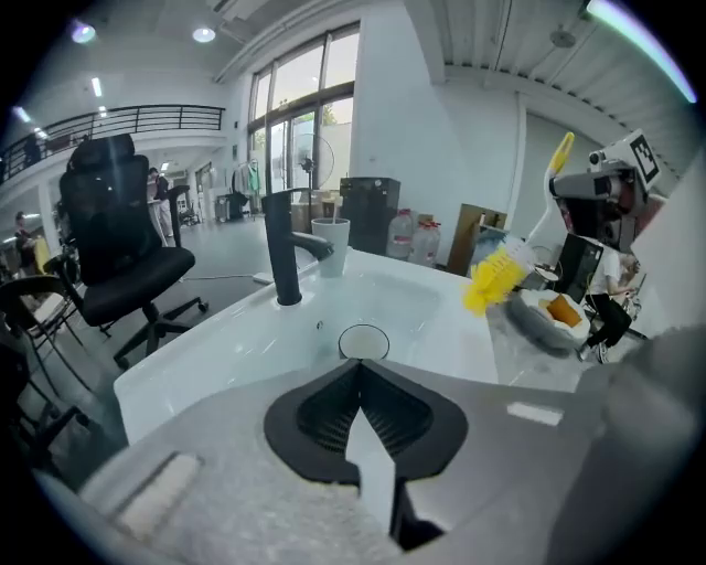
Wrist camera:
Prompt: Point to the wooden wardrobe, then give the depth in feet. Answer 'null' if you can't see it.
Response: null

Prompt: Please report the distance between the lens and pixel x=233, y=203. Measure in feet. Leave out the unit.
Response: 11.7

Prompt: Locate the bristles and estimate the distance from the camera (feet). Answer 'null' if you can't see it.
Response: x=494, y=275, 0.5 feet

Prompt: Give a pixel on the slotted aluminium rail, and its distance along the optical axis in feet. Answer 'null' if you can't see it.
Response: null

